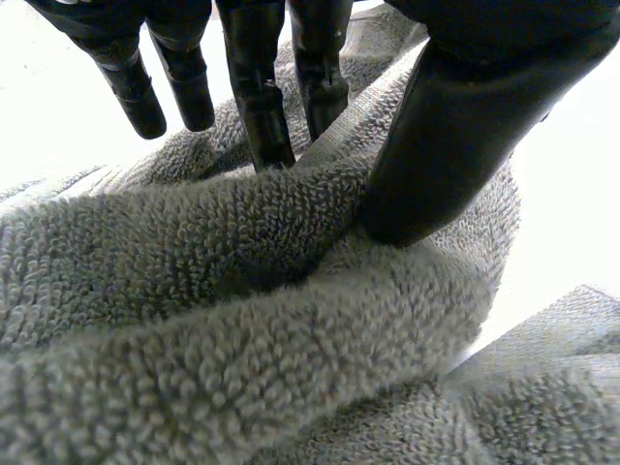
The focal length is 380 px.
[request] The surface at [87, 99] or the surface at [81, 144]: which one is farther away from the camera?
[reply] the surface at [87, 99]
[request] The surface at [70, 75] or the surface at [44, 123]: which one is farther away from the camera?
[reply] the surface at [70, 75]
[request] The surface at [3, 106] or the surface at [36, 27]: which one is farther away from the camera?
[reply] the surface at [36, 27]
[request] Estimate the distance from the camera to the surface at [27, 45]. Don't use digits.
[reply] six hundred forty-two millimetres
